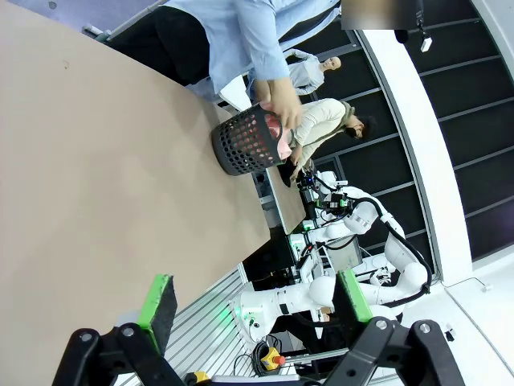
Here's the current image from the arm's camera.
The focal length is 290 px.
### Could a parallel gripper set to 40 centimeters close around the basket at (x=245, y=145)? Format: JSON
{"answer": true}

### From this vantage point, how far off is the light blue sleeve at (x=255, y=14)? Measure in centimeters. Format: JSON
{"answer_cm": 70.3}

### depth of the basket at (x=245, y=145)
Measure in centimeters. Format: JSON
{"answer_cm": 91.9}

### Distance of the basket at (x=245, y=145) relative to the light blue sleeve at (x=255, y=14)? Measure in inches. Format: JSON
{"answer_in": 16.0}

